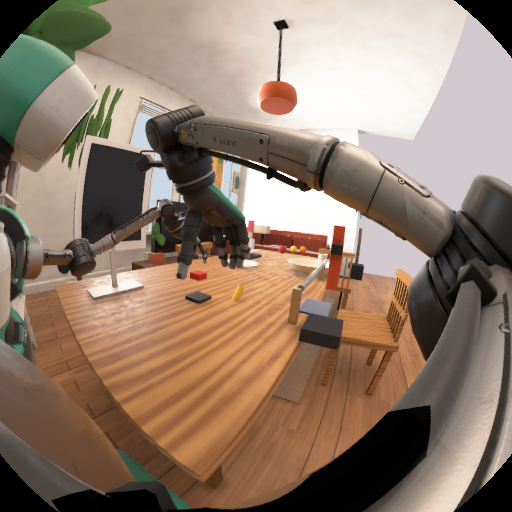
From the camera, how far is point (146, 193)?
2.593ft

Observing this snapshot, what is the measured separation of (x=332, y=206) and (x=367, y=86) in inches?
129.68

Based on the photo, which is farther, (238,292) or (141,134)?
(141,134)

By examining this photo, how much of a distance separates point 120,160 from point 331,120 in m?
5.535

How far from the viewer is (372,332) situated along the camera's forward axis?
1.052 meters

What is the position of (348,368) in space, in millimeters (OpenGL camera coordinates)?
(763, -928, -1299)

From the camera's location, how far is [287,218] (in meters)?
5.610

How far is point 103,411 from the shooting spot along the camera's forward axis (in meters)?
0.618

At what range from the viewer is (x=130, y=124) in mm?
2604

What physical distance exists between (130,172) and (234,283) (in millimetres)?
764

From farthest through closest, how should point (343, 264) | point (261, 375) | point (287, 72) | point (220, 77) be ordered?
point (343, 264)
point (220, 77)
point (287, 72)
point (261, 375)

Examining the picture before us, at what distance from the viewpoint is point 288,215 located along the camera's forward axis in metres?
5.586

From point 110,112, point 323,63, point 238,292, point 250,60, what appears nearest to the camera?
point 238,292

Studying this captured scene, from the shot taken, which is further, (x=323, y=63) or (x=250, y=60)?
(x=250, y=60)

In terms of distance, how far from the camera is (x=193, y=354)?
423 mm

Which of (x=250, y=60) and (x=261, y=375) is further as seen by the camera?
(x=250, y=60)

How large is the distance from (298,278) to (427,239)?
1.194 meters

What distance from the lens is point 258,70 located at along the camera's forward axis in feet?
8.493

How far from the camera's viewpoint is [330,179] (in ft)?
0.342

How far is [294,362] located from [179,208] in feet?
7.756

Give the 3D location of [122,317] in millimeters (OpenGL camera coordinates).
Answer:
(-443, -204, -520)

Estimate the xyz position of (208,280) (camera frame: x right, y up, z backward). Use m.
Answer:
(-0.260, -0.134, -1.043)

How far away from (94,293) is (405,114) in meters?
5.926
